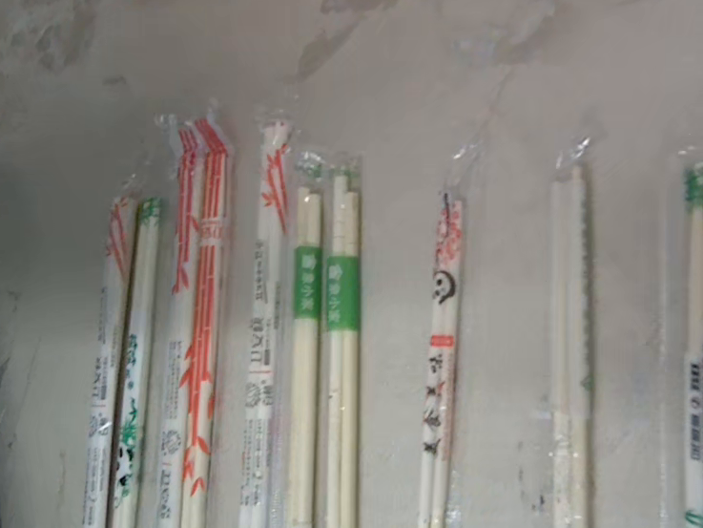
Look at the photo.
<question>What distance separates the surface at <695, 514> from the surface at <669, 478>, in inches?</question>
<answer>Estimated: 0.5 in.</answer>
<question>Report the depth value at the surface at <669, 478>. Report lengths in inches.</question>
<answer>Close to 7.1 in.</answer>
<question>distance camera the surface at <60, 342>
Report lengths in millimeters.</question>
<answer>Roughly 376 mm.</answer>
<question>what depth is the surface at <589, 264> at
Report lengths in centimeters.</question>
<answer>I'd estimate 20.5 cm.</answer>
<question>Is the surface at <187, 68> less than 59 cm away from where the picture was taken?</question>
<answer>Yes.</answer>
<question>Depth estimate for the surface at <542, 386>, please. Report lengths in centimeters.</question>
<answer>I'd estimate 20.9 cm.</answer>
